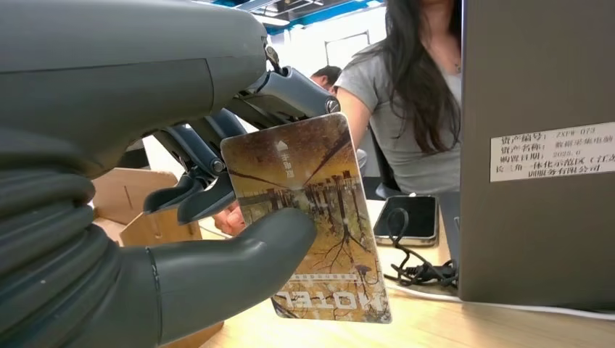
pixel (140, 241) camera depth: 204 millimetres
